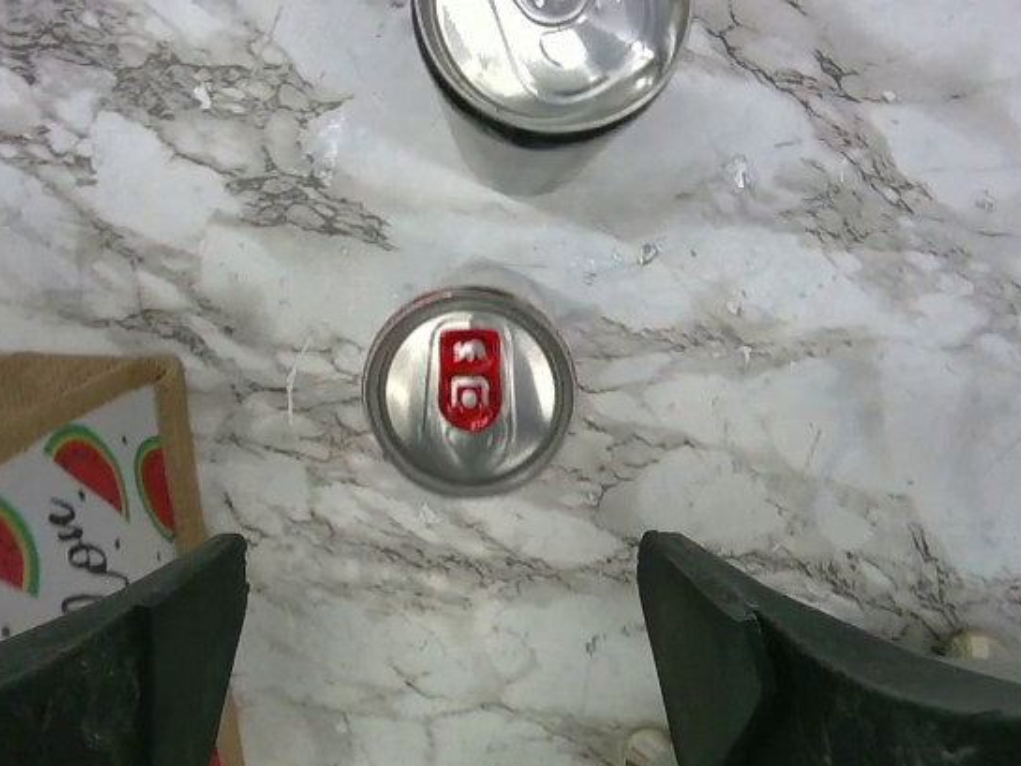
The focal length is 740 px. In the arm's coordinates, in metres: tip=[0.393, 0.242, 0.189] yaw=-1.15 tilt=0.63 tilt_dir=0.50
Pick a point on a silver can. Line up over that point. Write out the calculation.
Silver can: at (467, 379)
Where the gripper would land: (455, 489)
Error right in the image ≈ 0.003 m
Error up in the image ≈ 0.028 m
Image right, in the arm's axes = (cos(yaw), sin(yaw)) = (cos(-1.15), sin(-1.15)) = (0.408, -0.913)
Image up, in the arm's axes = (-sin(yaw), cos(yaw)) = (0.913, 0.408)
Move = error right · image right + error up · image up = 0.003 · (0.408, -0.913) + 0.028 · (0.913, 0.408) = (0.027, 0.009) m
Goal = tip + move = (0.393, 0.242) + (0.027, 0.009) = (0.420, 0.251) m
Length of the move = √(0.027² + 0.009²) = 0.028 m
Lined up already (within 0.02 m)? 0.028 ≥ 0.02, so no
